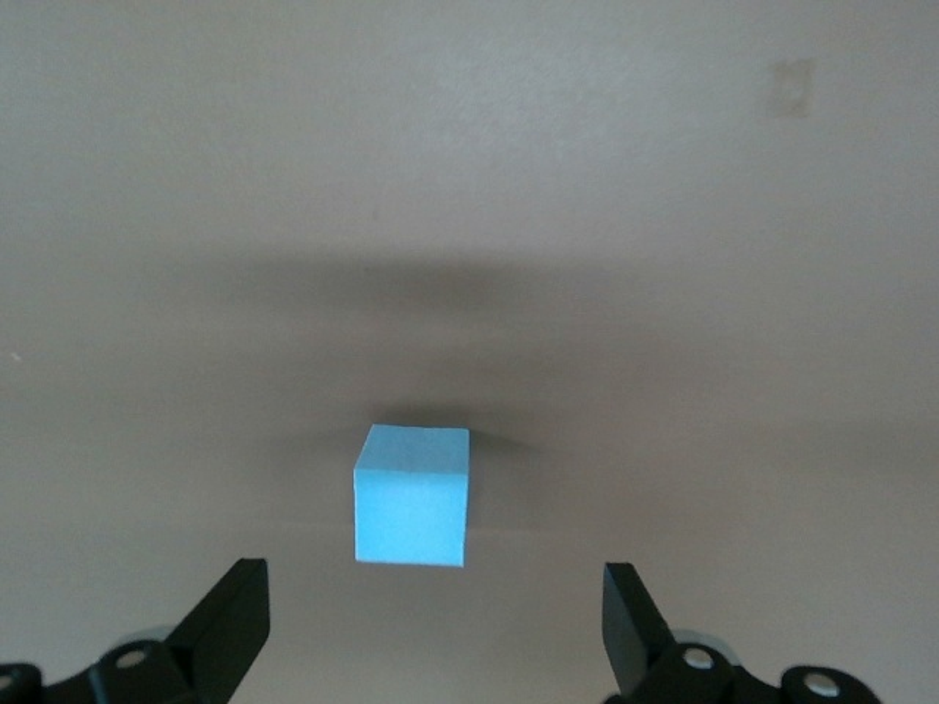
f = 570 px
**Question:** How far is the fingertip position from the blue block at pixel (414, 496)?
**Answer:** 13.7 cm.

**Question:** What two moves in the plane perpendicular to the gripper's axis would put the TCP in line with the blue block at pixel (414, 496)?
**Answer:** Left: 2.1 cm, down: 2.2 cm.

